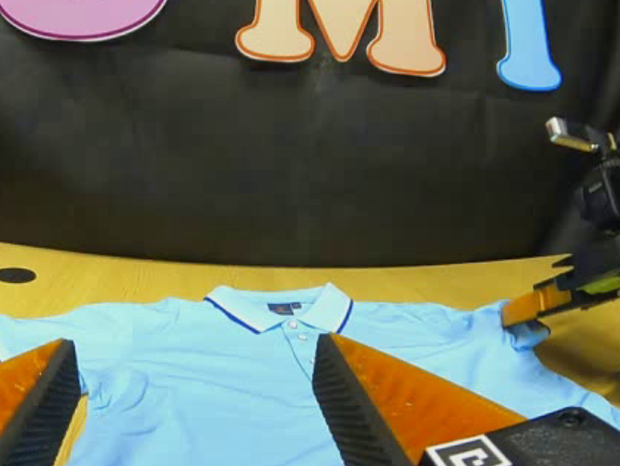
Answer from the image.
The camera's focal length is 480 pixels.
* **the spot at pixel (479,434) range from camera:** 94 mm
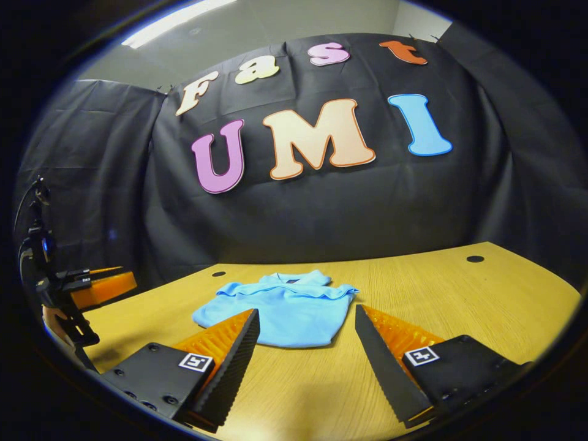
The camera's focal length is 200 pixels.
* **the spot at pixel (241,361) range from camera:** 80 mm
